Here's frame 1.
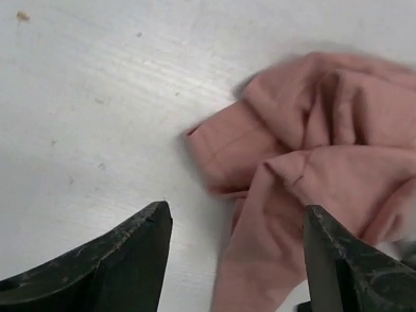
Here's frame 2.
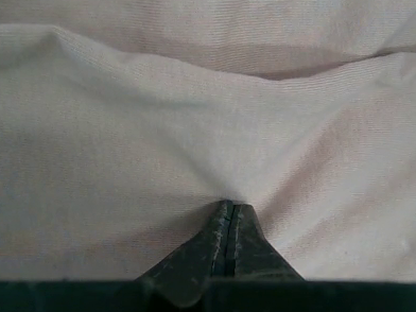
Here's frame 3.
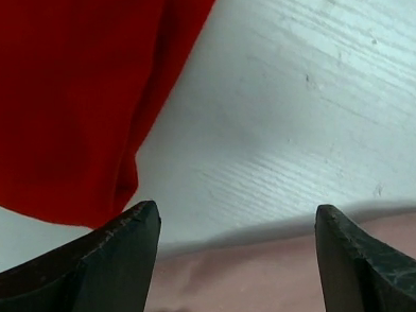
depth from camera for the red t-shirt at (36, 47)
~0.157 meters
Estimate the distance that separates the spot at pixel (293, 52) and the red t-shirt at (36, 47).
~0.099 meters
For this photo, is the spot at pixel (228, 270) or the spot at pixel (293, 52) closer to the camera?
the spot at pixel (293, 52)
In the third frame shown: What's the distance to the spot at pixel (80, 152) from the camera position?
~0.165 meters
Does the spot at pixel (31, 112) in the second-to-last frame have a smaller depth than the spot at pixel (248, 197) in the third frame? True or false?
true
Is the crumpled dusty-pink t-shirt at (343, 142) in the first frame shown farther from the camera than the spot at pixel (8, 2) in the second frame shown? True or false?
true
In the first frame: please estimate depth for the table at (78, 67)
~0.283 meters
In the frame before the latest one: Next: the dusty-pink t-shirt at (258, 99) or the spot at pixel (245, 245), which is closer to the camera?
the spot at pixel (245, 245)
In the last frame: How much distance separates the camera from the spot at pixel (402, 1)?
~0.164 meters
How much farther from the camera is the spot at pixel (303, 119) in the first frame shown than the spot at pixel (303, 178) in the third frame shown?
0.119 meters
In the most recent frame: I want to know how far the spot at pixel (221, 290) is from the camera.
~0.215 meters
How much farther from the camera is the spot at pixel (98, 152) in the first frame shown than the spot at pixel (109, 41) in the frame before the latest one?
0.173 meters
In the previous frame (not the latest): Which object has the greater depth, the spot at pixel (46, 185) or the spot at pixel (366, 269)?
the spot at pixel (366, 269)
